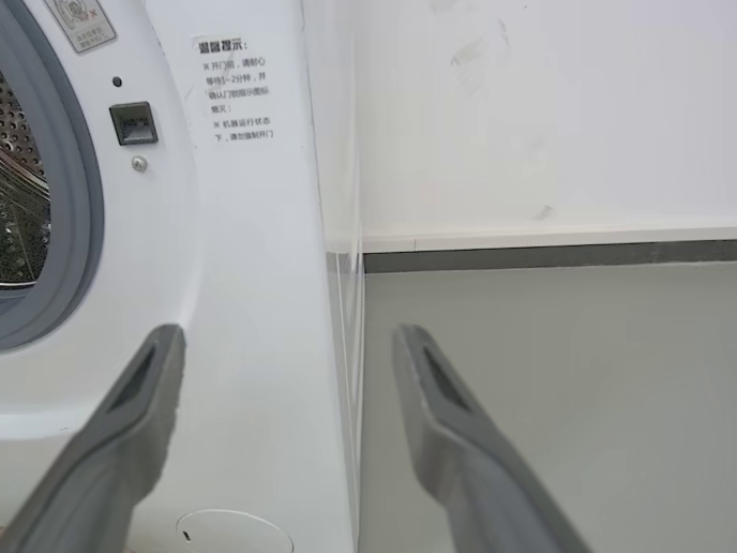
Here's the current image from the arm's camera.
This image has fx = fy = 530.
Input: So is the spot at pixel <574, 345> further from the camera than 0.6 meters, would you say?
Output: yes
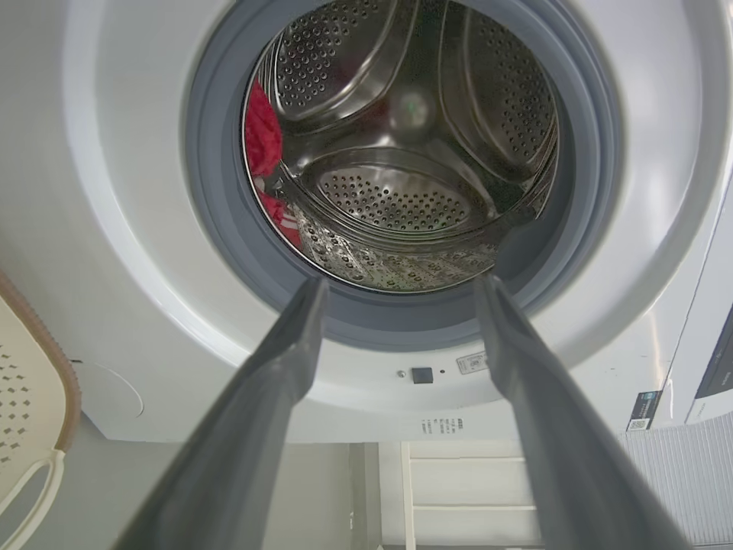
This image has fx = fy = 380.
Input: So is the spot at pixel <681, 393> further from the camera than 0.7 meters, would you say?
Output: no
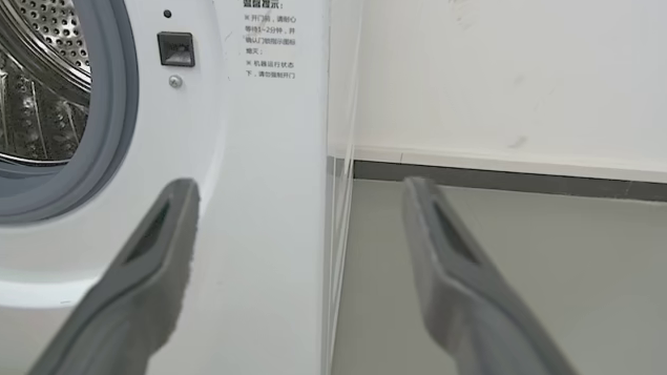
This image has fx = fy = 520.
Input: So is the spot at pixel <91, 261> further from the camera than 0.7 meters, would you say?
Output: no
